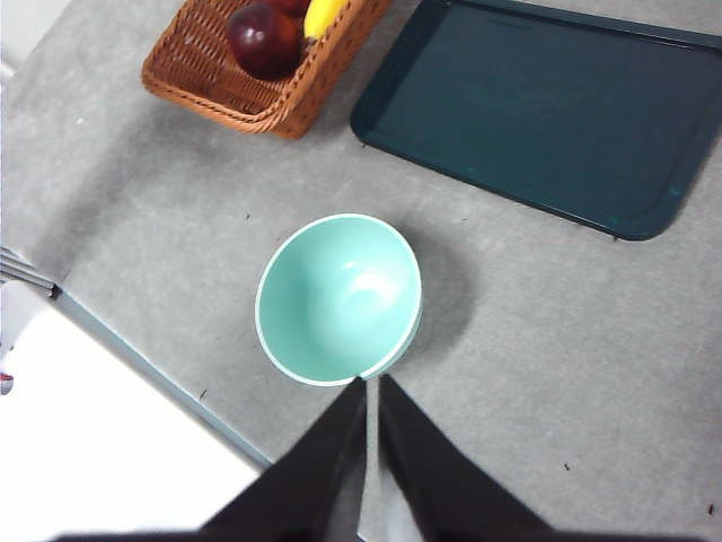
Prompt: Which way is the plum near (265, 37), left or right of the gripper jaws? Format: JSON
Response: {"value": "left"}

Prompt: to point at the dark green tray near (542, 107) how must the gripper move in left right and up down
(in inches) Format: JSON Count left and up as positive.
Response: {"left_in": -5.2, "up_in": 1.8}

Prompt: how far forward must the claw go to be level with the plum near (265, 37)
(in inches) Format: JSON
Response: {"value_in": 15.5}

Prompt: up or down in the cam view to aim at the plum near (265, 37)
Format: JSON
Response: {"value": "up"}

Prompt: How far must I push the gripper forward so the fingertips line up with the dark green tray near (542, 107) (inches)? Format: JSON
Response: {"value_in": 12.0}

